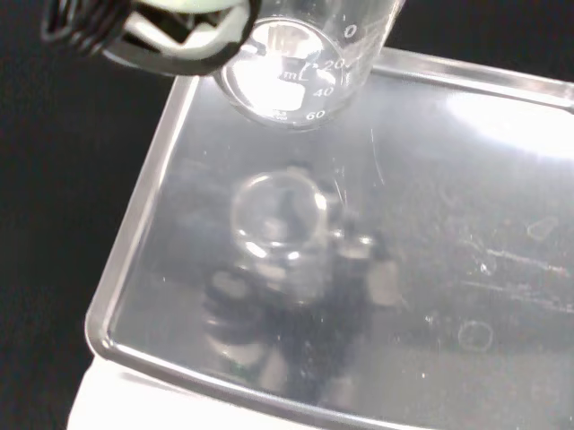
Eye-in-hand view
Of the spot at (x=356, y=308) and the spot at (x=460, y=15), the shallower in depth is the spot at (x=356, y=308).
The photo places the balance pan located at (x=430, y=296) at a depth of 22.2cm.
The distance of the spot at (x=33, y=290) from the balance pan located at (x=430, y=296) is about 16.1cm.
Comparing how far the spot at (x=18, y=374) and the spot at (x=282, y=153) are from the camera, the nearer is the spot at (x=18, y=374).
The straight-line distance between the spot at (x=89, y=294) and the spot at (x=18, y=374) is 3.9cm.
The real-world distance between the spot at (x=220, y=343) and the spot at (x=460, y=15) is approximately 19.0cm.
